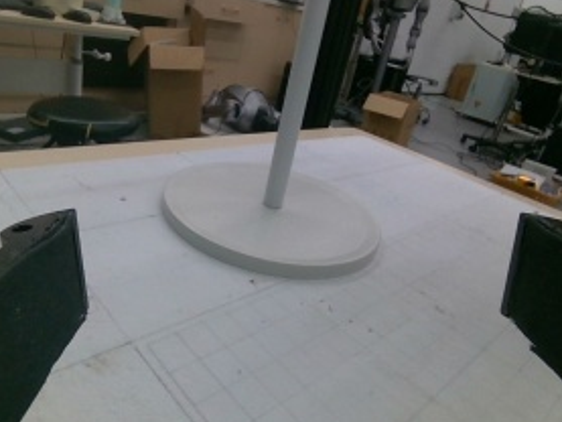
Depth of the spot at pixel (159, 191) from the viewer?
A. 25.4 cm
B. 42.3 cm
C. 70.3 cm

B

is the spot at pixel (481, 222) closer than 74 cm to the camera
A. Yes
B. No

A

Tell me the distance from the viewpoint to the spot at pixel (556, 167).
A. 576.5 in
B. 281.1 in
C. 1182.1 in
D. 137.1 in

D

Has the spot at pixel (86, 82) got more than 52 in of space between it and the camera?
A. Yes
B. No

A

